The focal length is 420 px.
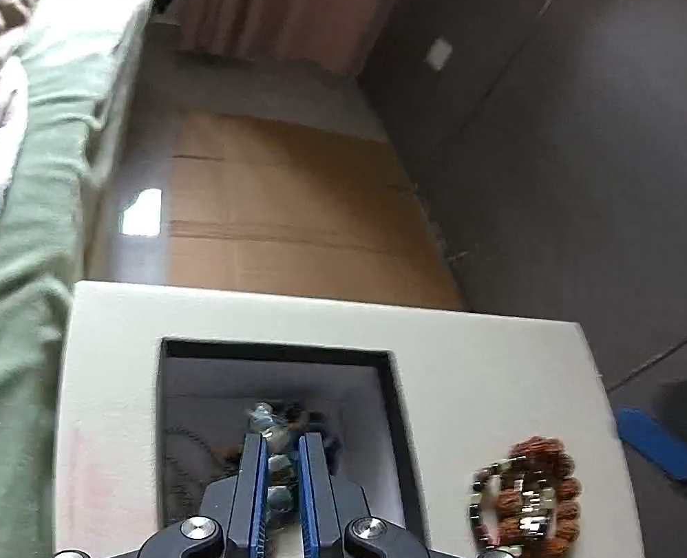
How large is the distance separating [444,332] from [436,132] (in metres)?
1.017

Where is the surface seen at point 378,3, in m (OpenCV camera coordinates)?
(0.160, -0.985, 1.277)

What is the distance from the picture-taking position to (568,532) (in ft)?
0.742

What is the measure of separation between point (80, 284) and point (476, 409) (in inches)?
10.50

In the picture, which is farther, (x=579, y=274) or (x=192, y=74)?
(x=192, y=74)

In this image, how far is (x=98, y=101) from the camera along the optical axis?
0.355m

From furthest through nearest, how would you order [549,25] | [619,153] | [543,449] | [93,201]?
[549,25] > [619,153] > [93,201] > [543,449]

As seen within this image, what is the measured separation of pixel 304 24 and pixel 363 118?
40.9 centimetres

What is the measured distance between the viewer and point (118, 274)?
0.710 meters

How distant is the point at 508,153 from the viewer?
931 mm

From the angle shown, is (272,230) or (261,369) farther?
(272,230)

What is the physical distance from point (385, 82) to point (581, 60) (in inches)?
32.41

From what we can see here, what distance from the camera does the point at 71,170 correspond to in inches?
11.00

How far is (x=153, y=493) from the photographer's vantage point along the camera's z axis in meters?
0.161

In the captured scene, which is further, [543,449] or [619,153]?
[619,153]

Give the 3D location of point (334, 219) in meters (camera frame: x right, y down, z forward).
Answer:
(-0.019, -0.146, 1.040)

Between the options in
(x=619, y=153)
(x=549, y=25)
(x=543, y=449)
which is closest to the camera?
(x=543, y=449)

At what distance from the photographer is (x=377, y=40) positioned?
57.38 inches

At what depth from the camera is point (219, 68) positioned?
1.310m

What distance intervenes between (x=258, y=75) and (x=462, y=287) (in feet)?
3.287

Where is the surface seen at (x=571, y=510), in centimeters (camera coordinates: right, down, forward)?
(17.2, 15.5, 24.0)

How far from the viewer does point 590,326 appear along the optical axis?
0.712m

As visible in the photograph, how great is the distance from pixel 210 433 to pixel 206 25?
4.701 ft
